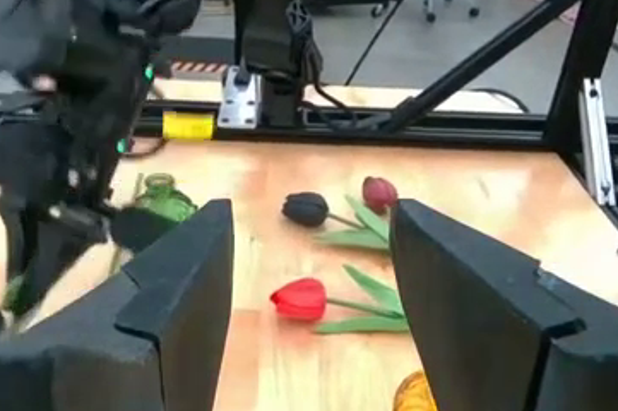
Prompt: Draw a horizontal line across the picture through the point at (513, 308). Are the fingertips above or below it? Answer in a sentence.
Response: In the picture, the fingertips are above the point at (513, 308).

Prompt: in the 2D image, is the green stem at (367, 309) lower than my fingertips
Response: Yes.

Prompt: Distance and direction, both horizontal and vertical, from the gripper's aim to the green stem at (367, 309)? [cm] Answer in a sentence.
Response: Adjust 7.7 cm to the right and 24.4 cm down.

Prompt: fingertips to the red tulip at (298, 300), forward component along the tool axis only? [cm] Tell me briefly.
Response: 28.9 cm more.

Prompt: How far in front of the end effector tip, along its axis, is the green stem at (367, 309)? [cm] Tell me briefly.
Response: About 29.9 cm, forward only.

